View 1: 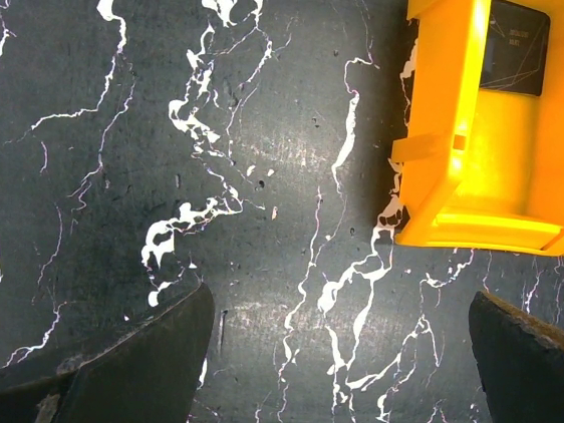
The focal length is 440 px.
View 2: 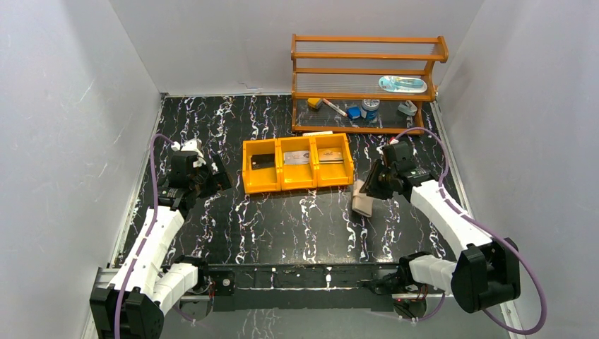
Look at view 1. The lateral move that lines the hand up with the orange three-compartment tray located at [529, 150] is 5 inches to the right.
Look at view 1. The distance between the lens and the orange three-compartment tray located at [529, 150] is 12 inches.
